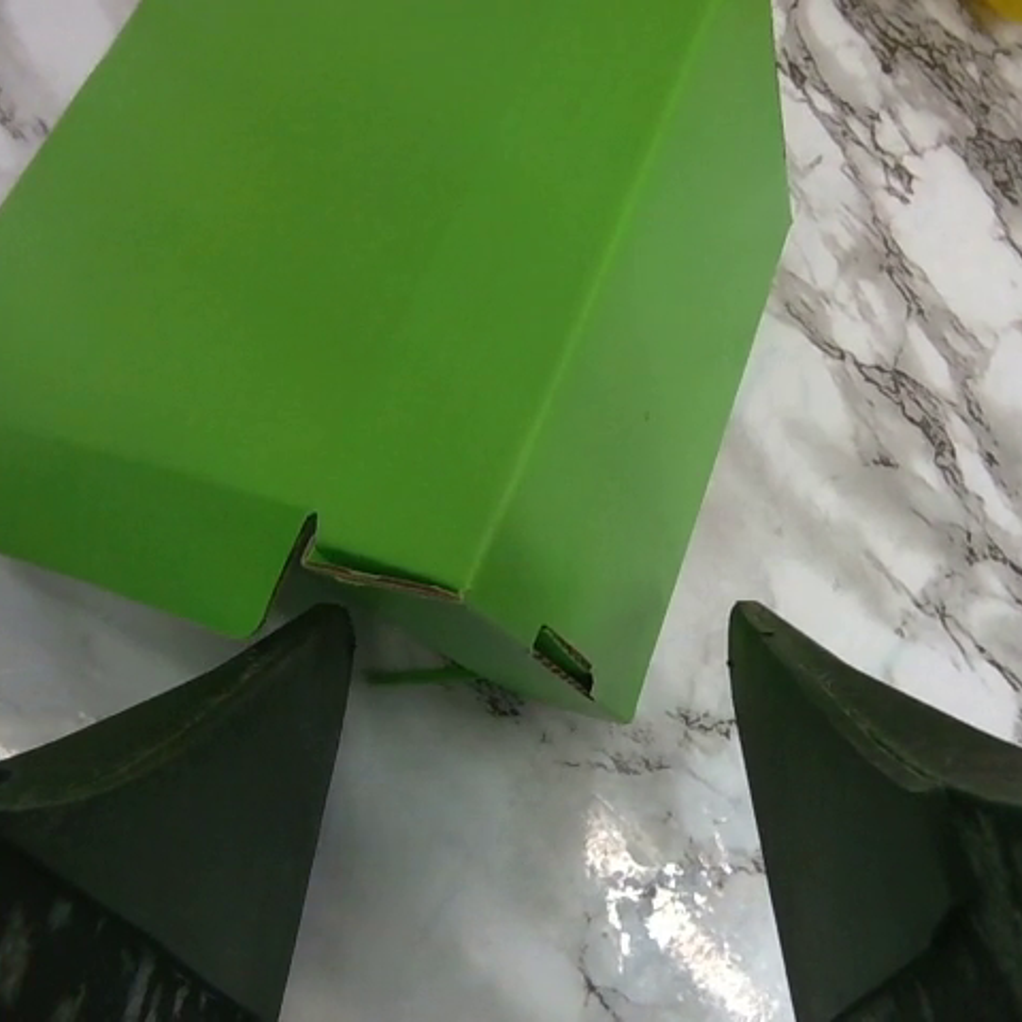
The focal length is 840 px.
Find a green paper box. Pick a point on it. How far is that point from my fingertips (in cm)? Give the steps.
Where the fingertips would meet: at (535, 626), depth ≈ 14.9 cm
Green paper box: at (386, 286), depth ≈ 12.0 cm
Forward = object depth - fingertip depth = 12.0 - 14.9 = -2.9 cm
Right of the fingertips ≈ -2.0 cm
Down from the fingertips ≈ -5.3 cm
Straight-line distance = sqrt(forward^2 + right^2 + down^2) = sqrt((-2.9)^2 + (-2.0)^2 + (-5.3)^2) = 6.4 cm
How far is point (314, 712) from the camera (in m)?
0.130
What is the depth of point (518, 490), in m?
0.107
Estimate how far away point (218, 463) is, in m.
0.118
